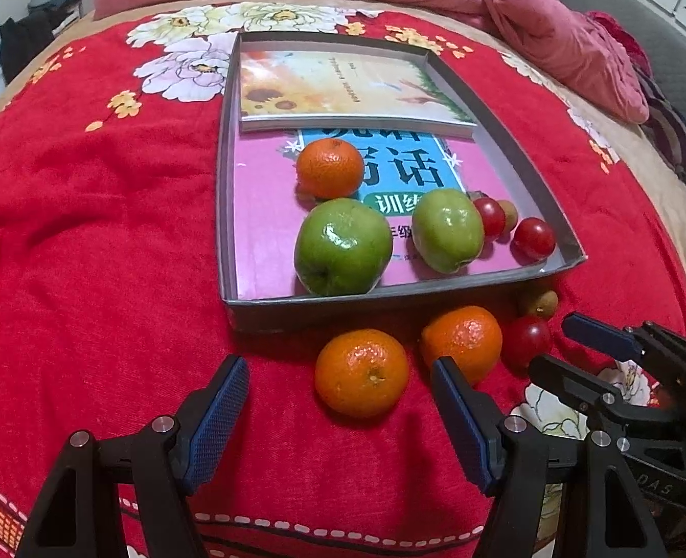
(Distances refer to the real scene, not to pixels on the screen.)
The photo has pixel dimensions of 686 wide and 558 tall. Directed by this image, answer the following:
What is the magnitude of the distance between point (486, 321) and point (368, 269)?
65mm

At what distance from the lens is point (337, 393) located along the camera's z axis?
0.12m

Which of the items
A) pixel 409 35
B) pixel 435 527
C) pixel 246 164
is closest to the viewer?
pixel 435 527

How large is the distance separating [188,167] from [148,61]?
0.20 meters

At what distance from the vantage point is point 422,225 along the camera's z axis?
6.20 inches

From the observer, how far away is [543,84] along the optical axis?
0.37m

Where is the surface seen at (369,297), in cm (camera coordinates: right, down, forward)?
(1.1, 0.7, 12.7)

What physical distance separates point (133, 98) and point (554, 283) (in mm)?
369

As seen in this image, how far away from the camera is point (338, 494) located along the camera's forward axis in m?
0.12

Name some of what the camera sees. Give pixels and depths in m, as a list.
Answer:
- small brown fruit (540,304): 0.169 m
- grey tray (498,142): 0.240 m
- red fruit (527,339): 0.157 m

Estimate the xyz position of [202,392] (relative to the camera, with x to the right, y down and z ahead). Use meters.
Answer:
(-0.045, 0.036, 0.089)

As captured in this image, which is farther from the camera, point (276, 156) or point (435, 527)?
point (276, 156)

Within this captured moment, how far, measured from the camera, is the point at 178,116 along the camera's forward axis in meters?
0.20

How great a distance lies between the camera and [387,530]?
4.55 inches

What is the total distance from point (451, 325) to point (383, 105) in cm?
19.1

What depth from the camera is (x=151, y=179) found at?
0.17 meters

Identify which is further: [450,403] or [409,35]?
[409,35]

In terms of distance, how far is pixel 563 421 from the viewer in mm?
152
